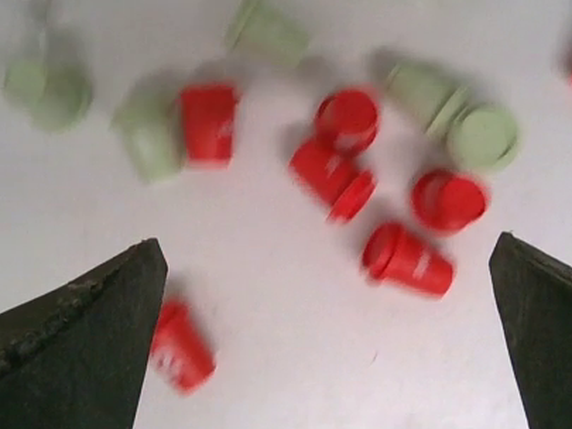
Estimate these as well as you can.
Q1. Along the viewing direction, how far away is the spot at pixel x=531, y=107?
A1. 31.6 centimetres

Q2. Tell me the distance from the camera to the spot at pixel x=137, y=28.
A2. 32.1 centimetres

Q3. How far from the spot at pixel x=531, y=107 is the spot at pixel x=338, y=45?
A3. 11.9 centimetres

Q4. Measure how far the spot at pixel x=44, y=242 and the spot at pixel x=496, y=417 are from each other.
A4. 27.3 centimetres

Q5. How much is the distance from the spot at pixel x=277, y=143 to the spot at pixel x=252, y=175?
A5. 2.4 centimetres

